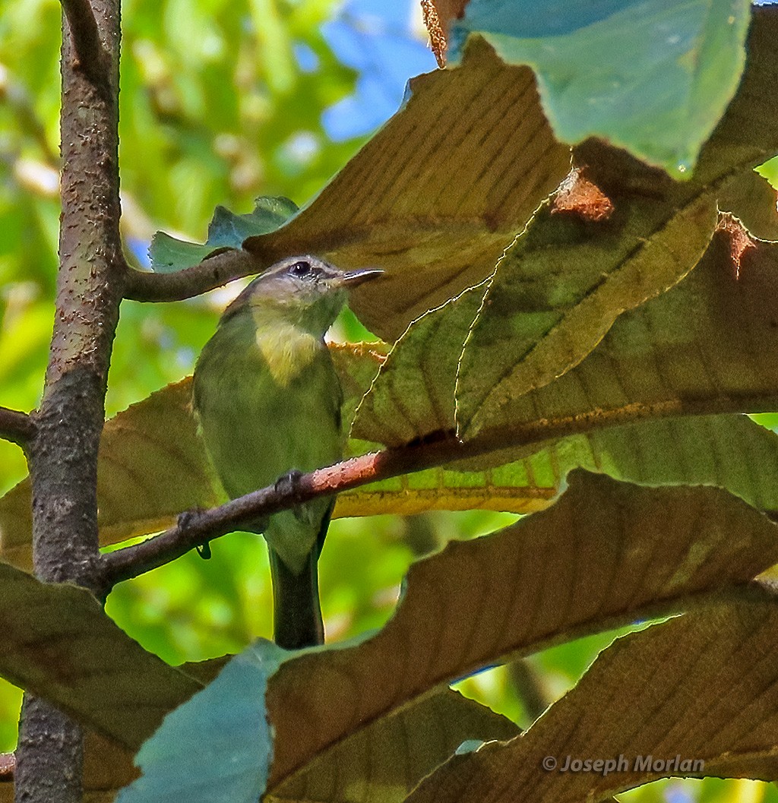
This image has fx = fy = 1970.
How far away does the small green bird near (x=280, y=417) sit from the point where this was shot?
Approx. 21.6 inches.
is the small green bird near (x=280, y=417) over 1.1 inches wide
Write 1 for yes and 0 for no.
1
